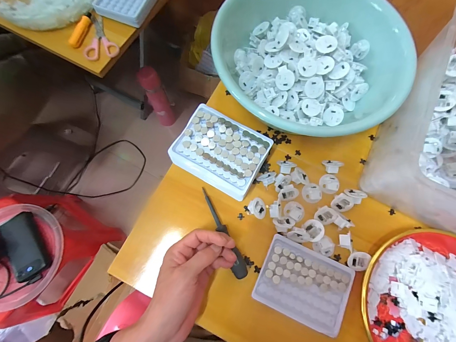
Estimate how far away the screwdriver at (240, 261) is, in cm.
32.6
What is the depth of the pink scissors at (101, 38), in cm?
42.8
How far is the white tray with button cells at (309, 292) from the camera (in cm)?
31.3
